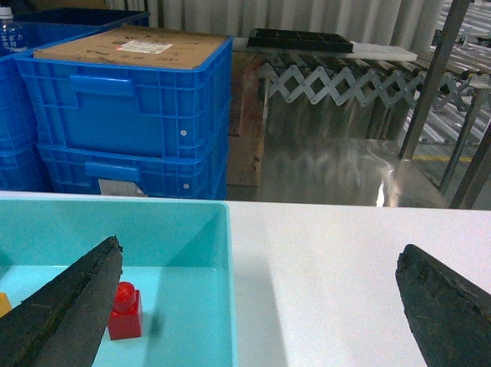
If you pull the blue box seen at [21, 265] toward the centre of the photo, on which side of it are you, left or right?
right
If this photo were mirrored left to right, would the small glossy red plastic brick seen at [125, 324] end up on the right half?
yes
